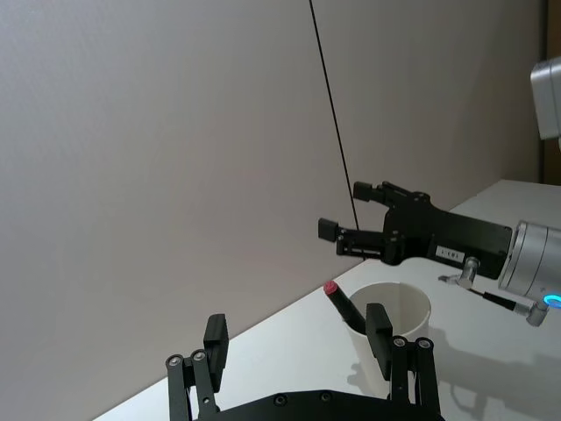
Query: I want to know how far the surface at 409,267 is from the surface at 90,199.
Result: Looks like 49.0 cm.
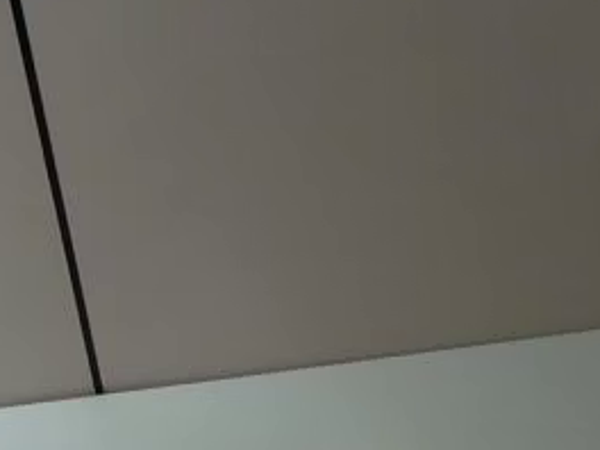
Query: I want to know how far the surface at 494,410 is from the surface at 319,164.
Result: Looks like 15.0 cm.
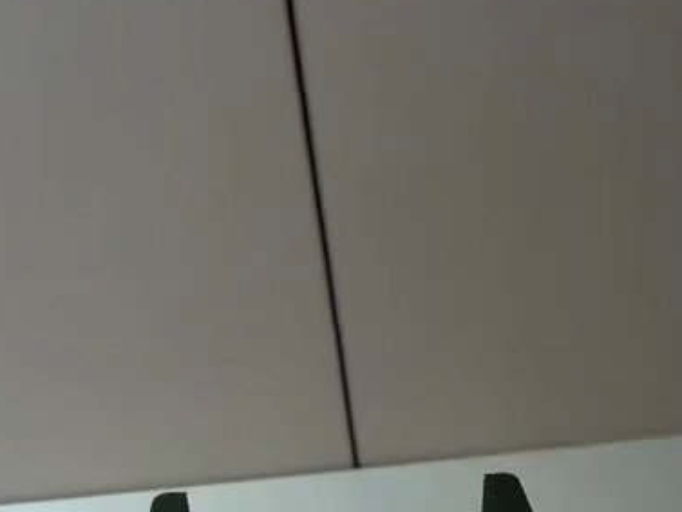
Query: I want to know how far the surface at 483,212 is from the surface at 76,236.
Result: Looks like 25.3 cm.
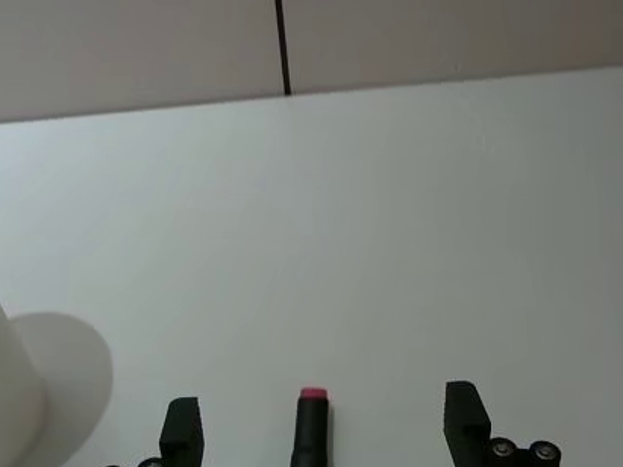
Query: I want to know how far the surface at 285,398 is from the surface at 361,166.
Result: Looks like 17.3 cm.
